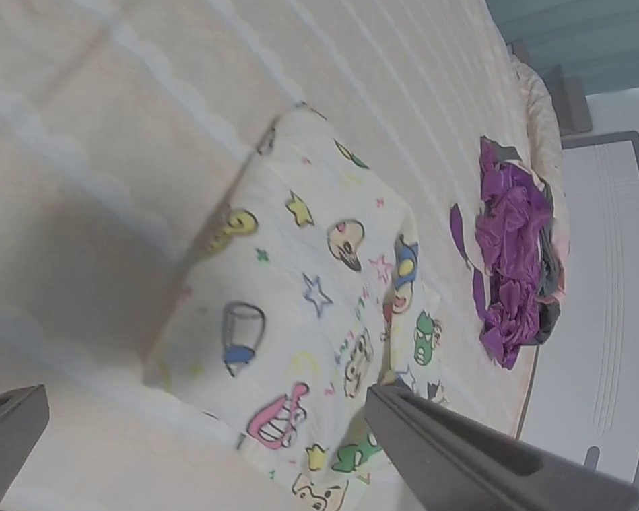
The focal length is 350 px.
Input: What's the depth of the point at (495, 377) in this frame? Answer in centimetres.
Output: About 76.7 centimetres.
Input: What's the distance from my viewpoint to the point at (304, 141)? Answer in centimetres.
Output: About 21.3 centimetres.
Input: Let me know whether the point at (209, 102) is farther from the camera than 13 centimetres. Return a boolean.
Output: True
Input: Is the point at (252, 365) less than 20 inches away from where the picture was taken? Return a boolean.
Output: True
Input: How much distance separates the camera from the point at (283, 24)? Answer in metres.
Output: About 0.244 metres.
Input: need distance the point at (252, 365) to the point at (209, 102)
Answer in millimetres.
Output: About 152 millimetres.
